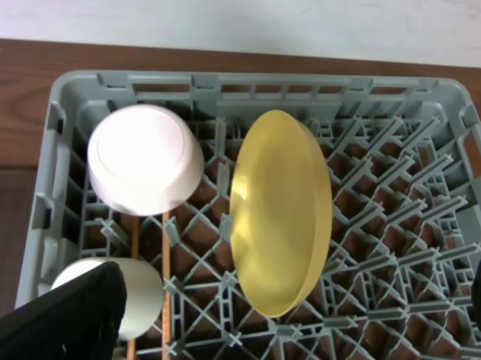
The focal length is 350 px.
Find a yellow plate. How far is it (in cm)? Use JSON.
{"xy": [281, 213], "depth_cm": 34.9}
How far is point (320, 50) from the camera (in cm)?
55.8
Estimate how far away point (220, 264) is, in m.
0.397
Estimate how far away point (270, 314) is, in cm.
29.7
